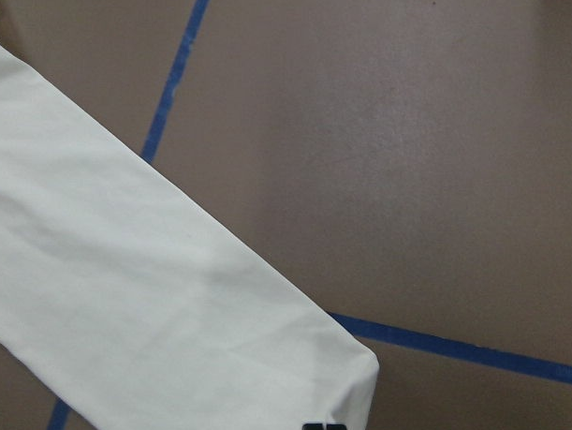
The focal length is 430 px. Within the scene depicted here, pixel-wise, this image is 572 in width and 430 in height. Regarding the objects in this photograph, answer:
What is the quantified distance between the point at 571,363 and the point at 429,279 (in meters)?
0.09

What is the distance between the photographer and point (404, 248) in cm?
27.1

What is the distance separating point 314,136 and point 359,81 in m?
0.05

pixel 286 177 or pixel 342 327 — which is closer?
pixel 342 327

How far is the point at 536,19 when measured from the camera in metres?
0.31

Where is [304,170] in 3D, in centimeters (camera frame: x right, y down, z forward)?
(1.3, -3.0, 29.0)

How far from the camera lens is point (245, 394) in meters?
0.25

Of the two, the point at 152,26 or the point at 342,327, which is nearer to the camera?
the point at 342,327

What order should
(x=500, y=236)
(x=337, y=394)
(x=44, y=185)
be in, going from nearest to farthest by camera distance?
(x=337, y=394) < (x=500, y=236) < (x=44, y=185)

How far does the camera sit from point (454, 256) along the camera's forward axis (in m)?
0.27

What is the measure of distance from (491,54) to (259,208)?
7.81 inches

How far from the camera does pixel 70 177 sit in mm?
298

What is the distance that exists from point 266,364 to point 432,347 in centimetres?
9.8

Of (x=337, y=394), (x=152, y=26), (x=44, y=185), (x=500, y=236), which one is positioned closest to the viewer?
(x=337, y=394)

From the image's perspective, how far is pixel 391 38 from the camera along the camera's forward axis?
315 mm

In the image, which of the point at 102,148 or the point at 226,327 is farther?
the point at 102,148

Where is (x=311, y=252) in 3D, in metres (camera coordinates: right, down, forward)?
(0.016, 0.024, 0.274)

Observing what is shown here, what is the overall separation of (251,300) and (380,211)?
0.10m

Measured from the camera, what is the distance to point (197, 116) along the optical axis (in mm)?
307

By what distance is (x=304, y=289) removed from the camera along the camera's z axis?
268 millimetres

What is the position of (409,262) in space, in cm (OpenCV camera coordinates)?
(7.7, 3.0, 26.8)

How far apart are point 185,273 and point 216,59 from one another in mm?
158

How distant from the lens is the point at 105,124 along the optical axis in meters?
0.31
